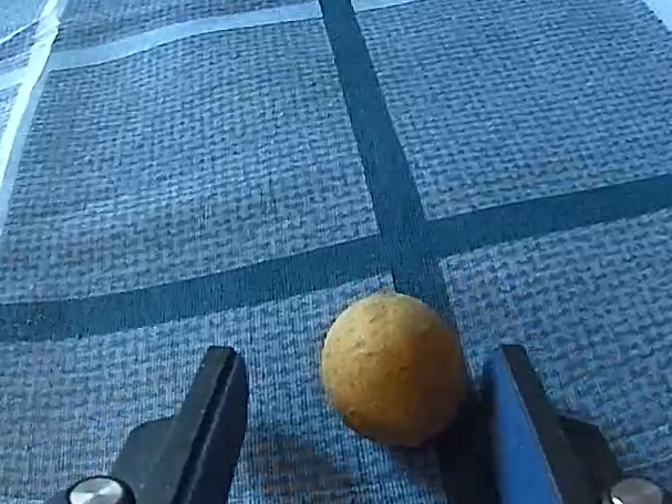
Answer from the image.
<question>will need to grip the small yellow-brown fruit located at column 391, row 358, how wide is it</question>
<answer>Width-wise, the small yellow-brown fruit located at column 391, row 358 comes in at 3 centimetres.</answer>
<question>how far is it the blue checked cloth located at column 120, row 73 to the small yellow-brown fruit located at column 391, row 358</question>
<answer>The distance from the blue checked cloth located at column 120, row 73 to the small yellow-brown fruit located at column 391, row 358 is 15 centimetres.</answer>
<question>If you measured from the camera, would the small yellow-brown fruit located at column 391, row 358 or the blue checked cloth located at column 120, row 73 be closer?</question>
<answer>Between the blue checked cloth located at column 120, row 73 and the small yellow-brown fruit located at column 391, row 358, the nearer to the camera turns out to be the small yellow-brown fruit.</answer>
